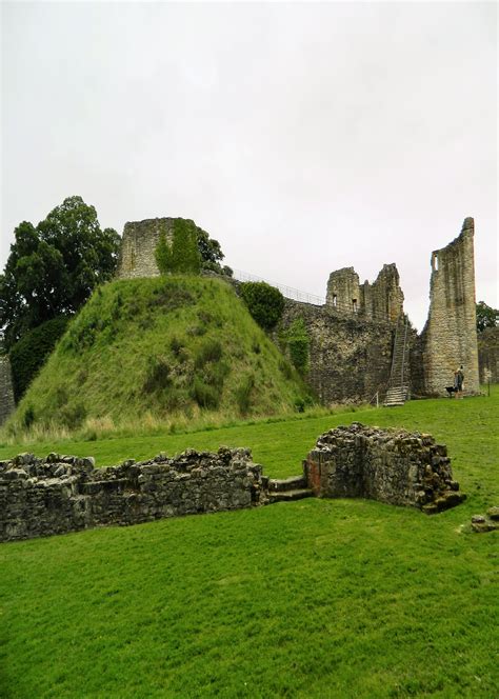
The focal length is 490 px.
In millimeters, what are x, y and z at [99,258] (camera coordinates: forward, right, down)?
(45094, -13867, -8417)

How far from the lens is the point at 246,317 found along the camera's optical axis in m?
32.2

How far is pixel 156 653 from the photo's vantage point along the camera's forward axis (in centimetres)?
584

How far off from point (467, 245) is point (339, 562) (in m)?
24.7

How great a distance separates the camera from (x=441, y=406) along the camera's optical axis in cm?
2172

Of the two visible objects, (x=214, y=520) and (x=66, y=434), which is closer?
(x=214, y=520)

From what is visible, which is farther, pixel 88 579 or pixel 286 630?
pixel 88 579

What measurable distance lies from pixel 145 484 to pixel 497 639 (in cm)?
697

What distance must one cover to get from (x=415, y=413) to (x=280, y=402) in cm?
784

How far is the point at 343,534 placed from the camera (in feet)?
27.5

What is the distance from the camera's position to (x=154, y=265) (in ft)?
110

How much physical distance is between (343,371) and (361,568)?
82.3 ft

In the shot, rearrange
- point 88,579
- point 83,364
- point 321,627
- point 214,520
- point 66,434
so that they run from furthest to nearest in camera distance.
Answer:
point 83,364, point 66,434, point 214,520, point 88,579, point 321,627

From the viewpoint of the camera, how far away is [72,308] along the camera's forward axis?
44031 mm

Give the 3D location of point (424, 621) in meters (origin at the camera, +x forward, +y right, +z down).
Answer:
(5.67, 2.04, 3.16)

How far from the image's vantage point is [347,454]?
1077cm

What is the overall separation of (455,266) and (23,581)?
26.5 m

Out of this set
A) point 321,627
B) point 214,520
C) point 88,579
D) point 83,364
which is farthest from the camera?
point 83,364

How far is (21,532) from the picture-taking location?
9.64 m

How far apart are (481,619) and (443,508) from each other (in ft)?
10.8

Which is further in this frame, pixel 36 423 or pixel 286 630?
pixel 36 423

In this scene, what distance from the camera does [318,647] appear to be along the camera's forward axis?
219 inches

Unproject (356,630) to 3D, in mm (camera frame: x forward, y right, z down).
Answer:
(5754, 1260, 3309)
